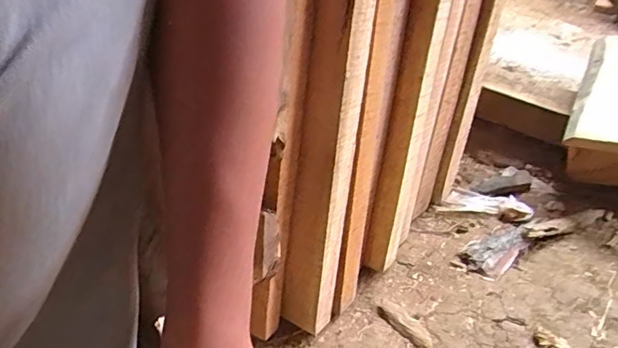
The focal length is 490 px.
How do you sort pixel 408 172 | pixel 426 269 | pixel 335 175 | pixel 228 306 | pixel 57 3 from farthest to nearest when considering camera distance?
pixel 426 269 → pixel 408 172 → pixel 335 175 → pixel 228 306 → pixel 57 3

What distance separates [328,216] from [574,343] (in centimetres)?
32.5

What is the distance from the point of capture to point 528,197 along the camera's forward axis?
0.77 meters

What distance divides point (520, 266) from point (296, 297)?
0.32m

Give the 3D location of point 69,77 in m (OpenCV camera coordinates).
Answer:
(-0.089, -0.036, 0.183)

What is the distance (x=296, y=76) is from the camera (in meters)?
0.41

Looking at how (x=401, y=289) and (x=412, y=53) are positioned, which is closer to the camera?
(x=412, y=53)

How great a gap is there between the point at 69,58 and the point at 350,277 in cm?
44.7

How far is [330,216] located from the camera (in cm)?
48.7

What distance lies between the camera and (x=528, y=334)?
56.3 cm

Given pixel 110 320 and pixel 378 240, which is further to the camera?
pixel 378 240

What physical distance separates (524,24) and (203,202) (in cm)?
136.2

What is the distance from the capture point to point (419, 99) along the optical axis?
0.53 metres

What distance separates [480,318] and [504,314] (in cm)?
2.9

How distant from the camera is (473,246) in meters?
0.68

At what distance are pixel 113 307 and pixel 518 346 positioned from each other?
1.487 feet

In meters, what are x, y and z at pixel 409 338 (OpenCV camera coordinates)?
(0.114, 0.185, 0.558)

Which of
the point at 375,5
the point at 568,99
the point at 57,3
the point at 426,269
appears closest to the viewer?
the point at 57,3

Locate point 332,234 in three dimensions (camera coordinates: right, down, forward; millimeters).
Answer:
(24, 62, 505)

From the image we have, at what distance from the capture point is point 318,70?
0.41 m

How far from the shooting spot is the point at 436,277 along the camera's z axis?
643mm

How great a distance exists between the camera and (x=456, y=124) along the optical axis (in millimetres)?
666

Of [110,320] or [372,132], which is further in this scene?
[372,132]
